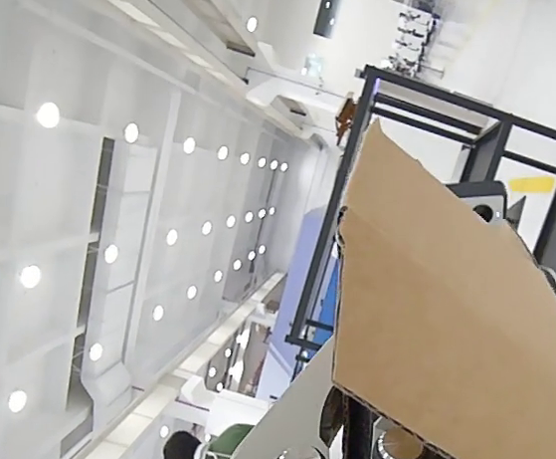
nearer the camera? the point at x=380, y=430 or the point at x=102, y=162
point at x=380, y=430

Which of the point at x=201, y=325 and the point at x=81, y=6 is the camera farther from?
point at x=201, y=325

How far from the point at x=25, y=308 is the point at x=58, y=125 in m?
1.44

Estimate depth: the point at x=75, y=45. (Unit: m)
4.19

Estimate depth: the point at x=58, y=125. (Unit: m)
4.15

